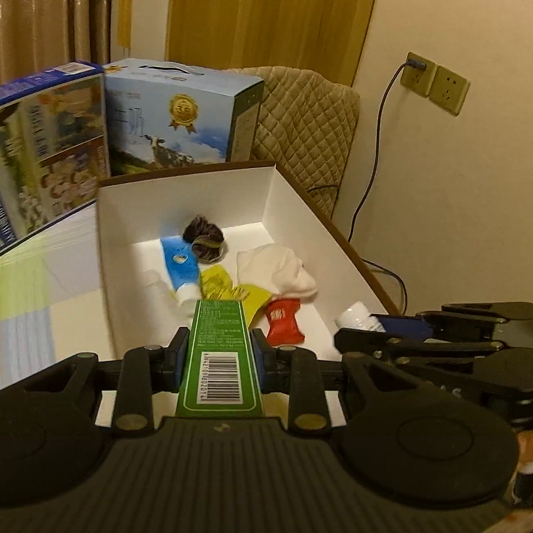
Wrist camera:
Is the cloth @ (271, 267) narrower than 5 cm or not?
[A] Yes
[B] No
B
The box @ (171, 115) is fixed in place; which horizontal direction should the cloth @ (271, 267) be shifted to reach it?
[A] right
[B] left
B
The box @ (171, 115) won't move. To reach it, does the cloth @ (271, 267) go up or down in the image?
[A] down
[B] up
B
